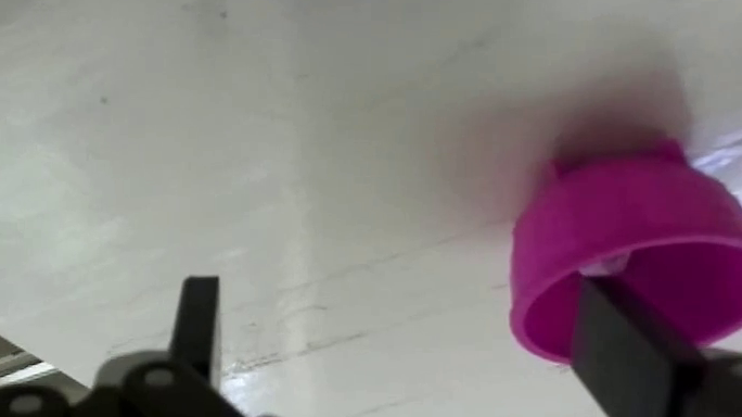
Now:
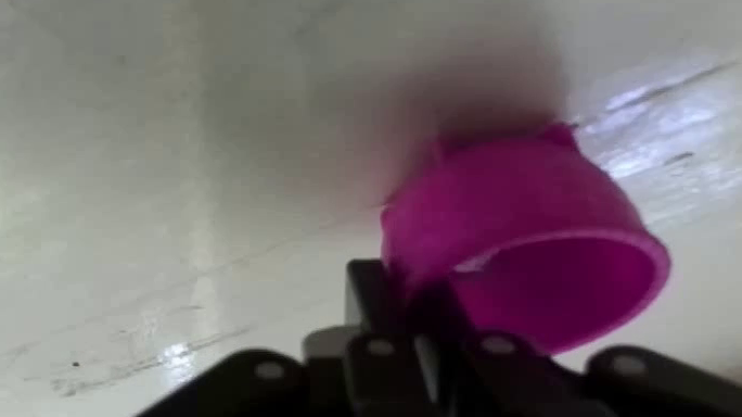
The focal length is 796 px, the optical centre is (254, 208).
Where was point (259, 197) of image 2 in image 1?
[393, 207]
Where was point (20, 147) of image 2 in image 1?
[203, 147]
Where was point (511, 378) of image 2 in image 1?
on the gripper
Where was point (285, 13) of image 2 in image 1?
[440, 46]
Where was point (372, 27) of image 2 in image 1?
[511, 61]
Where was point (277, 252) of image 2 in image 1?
[400, 261]
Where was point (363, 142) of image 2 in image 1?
[491, 163]
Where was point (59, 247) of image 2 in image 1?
[215, 239]
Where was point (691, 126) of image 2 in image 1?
out of view
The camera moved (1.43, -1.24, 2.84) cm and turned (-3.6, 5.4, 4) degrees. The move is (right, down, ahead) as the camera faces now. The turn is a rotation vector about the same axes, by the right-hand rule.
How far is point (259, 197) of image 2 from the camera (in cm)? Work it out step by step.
Match in image 1: (393, 207)
Lens distortion: small
Without the rotation = (393, 207) rotated by (3.6, -5.4, -4) degrees = (315, 150)
Disparity in x = 315 − 259 = 56 px
Pixels from centre = 315 − 254 = 61 px
Depth = (focal length × move right − pixels from centre × move ahead) / disparity = (796 × 1.43 − 61 × 2.84) / 56 = (1138.28 − 173.24) / 56 = 965.04 / 56 = 17.2 cm
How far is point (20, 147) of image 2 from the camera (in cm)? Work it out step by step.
Match in image 1: (203, 147)
Lens distortion: small
Without the rotation = (203, 147) rotated by (3.6, -5.4, -4) degrees = (120, 102)
Disparity in x = 120 − 20 = 100 px
Pixels from centre = 120 − 254 = -134 px
Depth = (focal length × move right − pixels from centre × move ahead) / disparity = (796 × 1.43 − (-134) × 2.84) / 100 = (1138.28 − (-380.56)) / 100 = 1518.84 / 100 = 15.2 cm
